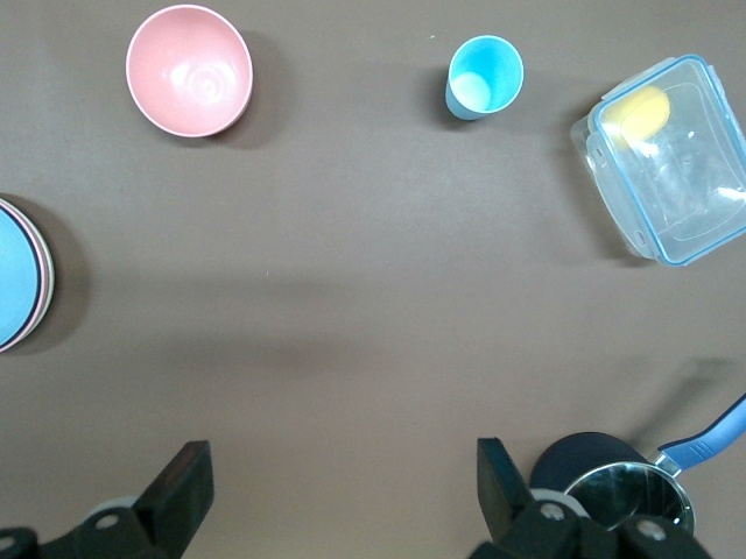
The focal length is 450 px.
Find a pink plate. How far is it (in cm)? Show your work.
Location: (190, 72)
Opposite edges: (126, 71), (252, 71)
Span in pixels = 252 − 126 = 126 px
Physical span ≈ 13.5 cm
Depth = focal length × physical span / span in pixels = 450 × 13.5 / 126 = 48.2 cm
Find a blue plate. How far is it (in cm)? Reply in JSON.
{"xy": [19, 264], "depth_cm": 52.9}
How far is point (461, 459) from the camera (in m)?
0.60
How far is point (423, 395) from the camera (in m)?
0.59
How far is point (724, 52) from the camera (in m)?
0.55
